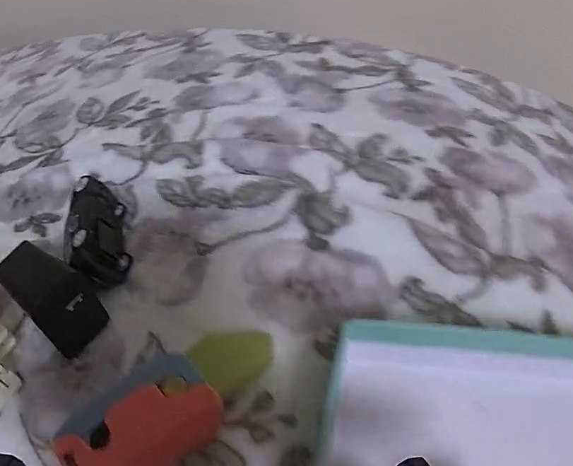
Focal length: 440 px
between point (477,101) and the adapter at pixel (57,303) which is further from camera Point (477,101) lies farther out.
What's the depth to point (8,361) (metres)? Somewhere near 0.184 metres.
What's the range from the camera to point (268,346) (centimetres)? Looks like 17.8 centimetres.
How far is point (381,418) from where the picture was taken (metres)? Approximately 0.164 metres.
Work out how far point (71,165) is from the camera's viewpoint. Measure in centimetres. Around 27.5 centimetres.
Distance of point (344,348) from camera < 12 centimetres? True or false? false
